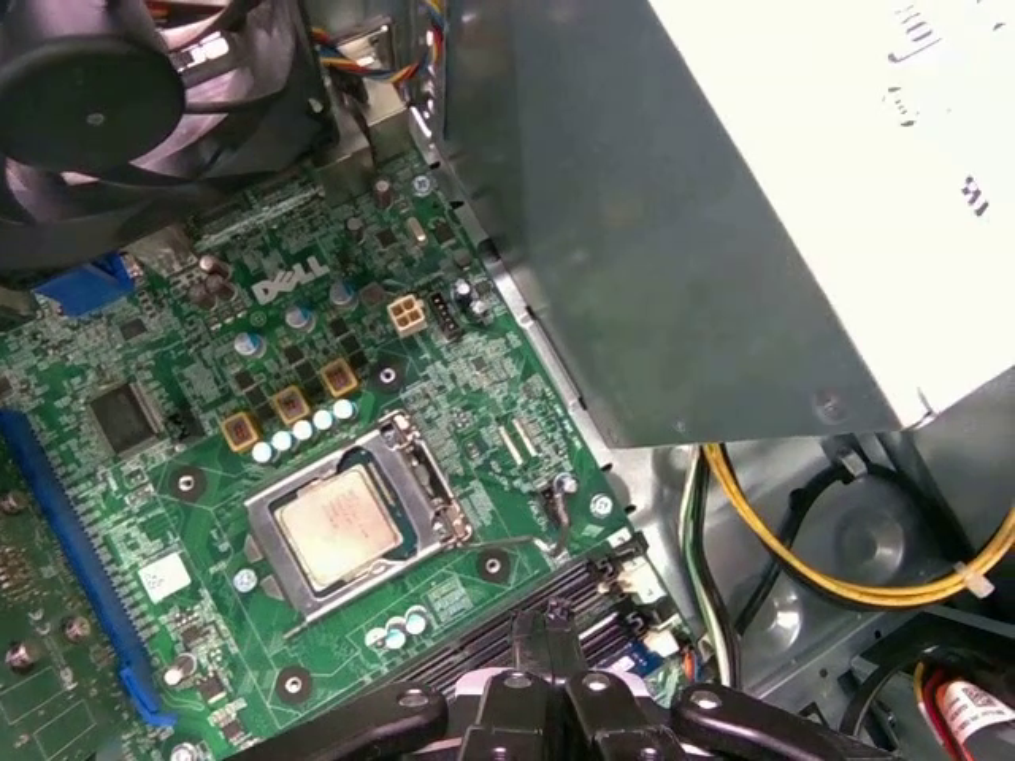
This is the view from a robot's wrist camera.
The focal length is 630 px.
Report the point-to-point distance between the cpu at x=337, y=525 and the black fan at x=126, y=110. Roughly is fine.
I'd say 0.13 meters.
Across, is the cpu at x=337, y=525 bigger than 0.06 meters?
No
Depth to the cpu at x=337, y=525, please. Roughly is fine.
Maybe 0.21 meters.
